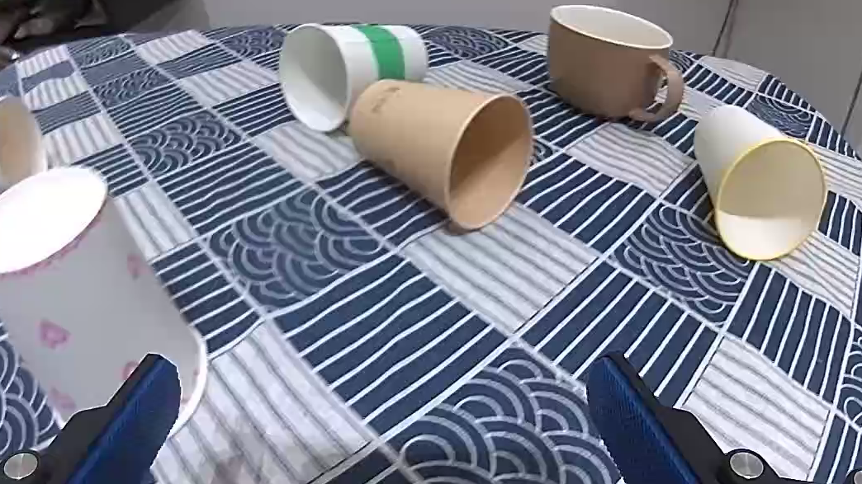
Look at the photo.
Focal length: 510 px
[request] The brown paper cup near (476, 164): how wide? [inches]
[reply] 2.3 inches
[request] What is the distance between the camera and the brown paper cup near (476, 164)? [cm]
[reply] 28.8 centimetres
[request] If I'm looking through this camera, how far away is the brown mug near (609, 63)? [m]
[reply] 0.318 metres
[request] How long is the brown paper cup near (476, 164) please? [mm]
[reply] 97 millimetres
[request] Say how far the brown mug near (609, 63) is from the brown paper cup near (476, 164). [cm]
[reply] 13.4 centimetres
